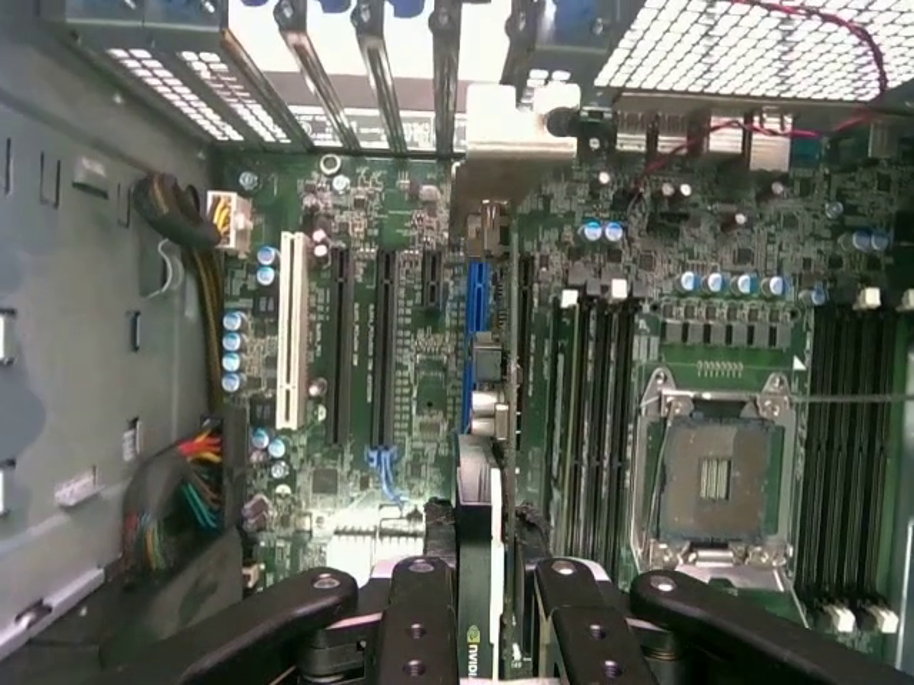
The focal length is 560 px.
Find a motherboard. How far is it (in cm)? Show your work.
Position in the image: (700, 310)
Edge pixels: (226, 396), (894, 396)
Size in the image = 894 - 226 = 668 px
Real size ≈ 31.2 cm
Depth = focal length * real size / size in the image = 560 * 31.2 / 668 = 26.2 cm
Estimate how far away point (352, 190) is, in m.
0.26
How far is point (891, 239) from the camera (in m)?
0.26
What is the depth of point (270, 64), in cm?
16.9
